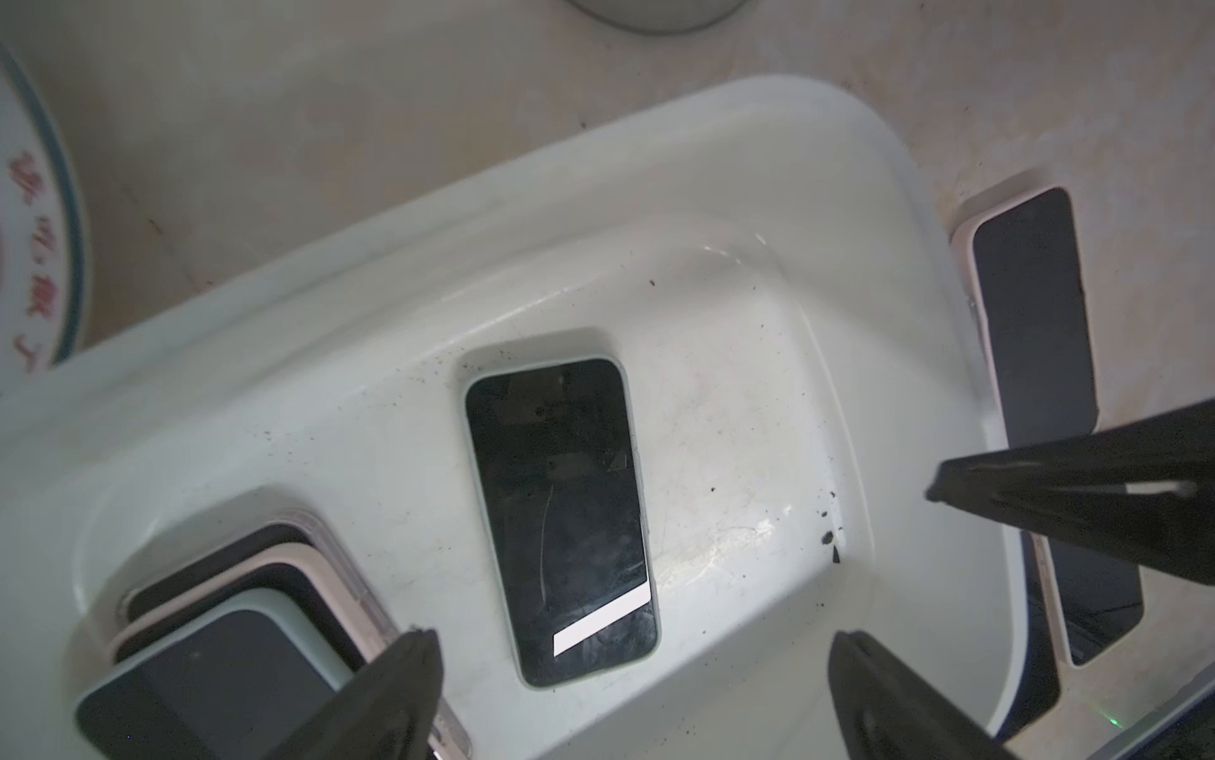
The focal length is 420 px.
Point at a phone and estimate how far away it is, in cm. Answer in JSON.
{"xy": [554, 452], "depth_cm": 19.9}
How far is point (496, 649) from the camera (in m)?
0.209
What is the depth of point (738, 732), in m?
0.230
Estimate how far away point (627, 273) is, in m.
0.196
